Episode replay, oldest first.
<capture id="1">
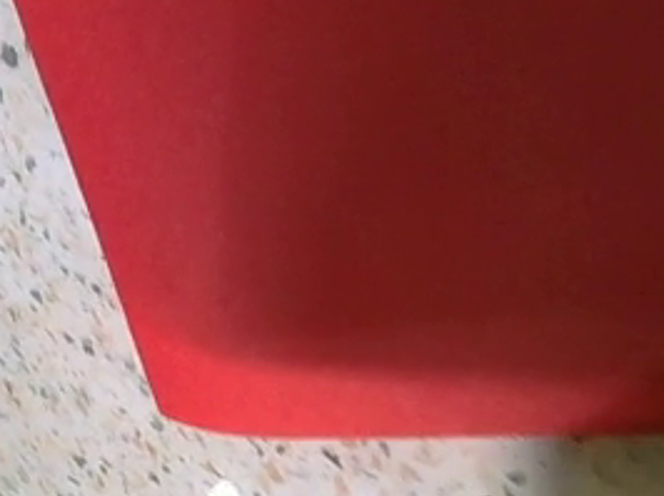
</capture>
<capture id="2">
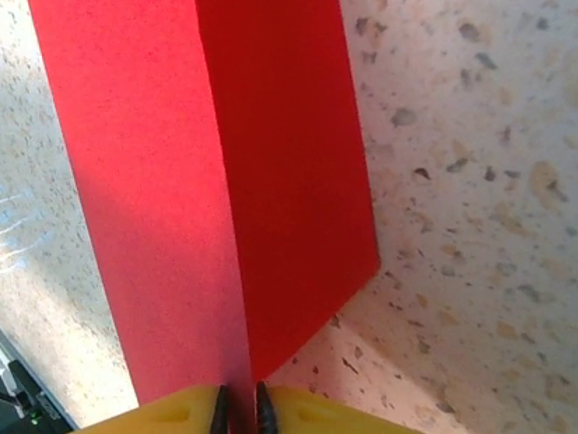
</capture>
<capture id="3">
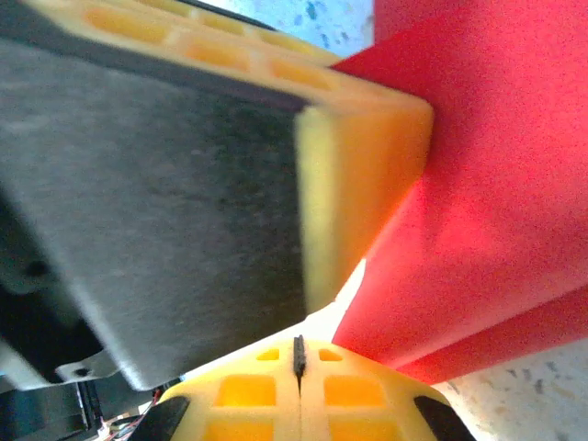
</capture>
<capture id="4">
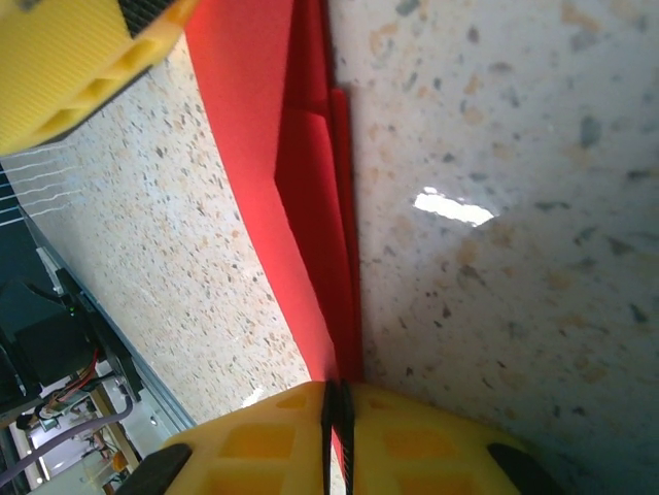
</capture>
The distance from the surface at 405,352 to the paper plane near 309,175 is 3.7 centimeters.
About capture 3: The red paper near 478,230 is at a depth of 6.6 centimeters.
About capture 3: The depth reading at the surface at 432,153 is 7.1 centimeters.
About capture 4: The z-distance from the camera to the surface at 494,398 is 6.5 centimeters.
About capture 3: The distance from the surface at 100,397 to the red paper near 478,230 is 40.5 centimeters.
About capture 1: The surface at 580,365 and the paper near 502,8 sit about 3.2 centimeters from each other.
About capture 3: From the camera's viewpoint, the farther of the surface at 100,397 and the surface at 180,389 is the surface at 100,397.
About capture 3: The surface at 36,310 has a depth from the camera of 6.3 centimeters.
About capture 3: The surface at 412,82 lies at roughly 6.7 centimeters from the camera.
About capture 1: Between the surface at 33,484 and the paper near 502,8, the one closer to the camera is the paper near 502,8.
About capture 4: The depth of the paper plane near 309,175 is 7.1 centimeters.
